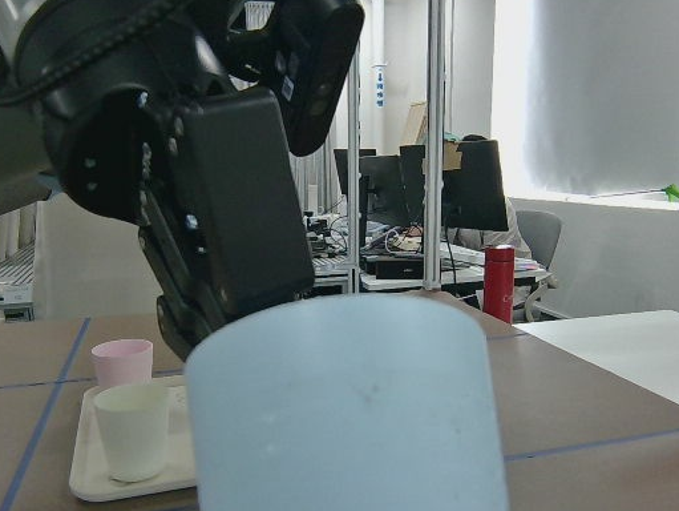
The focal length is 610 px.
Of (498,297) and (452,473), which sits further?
(498,297)

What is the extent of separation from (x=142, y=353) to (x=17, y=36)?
58.7cm

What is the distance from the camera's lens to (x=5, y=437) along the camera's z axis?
72.8cm

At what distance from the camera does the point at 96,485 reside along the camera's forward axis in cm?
61.4

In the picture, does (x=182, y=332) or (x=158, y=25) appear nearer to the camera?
(x=158, y=25)

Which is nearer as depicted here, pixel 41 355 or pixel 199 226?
pixel 199 226

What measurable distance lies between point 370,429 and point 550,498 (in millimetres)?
518

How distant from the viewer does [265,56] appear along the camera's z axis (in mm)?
291

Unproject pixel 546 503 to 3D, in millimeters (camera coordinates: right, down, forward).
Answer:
(196, 234, 577)

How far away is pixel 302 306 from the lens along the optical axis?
6.20 inches

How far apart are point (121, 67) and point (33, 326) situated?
1142mm

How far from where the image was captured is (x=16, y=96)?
0.784ft

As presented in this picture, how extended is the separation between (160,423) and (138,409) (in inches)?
1.38

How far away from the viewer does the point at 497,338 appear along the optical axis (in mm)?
1101

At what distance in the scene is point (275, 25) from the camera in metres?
0.280

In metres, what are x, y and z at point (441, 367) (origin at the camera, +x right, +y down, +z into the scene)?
(0.027, 0.029, 0.159)

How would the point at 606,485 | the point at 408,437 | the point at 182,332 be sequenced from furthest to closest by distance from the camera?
the point at 606,485, the point at 182,332, the point at 408,437

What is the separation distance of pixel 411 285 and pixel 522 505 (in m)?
1.526

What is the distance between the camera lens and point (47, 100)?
23.3cm

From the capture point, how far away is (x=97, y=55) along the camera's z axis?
224mm

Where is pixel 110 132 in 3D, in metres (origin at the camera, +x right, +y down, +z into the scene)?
(-0.088, -0.047, 0.235)

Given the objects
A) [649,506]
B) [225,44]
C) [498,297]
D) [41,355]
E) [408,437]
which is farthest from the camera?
[498,297]

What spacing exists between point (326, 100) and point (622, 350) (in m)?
1.262
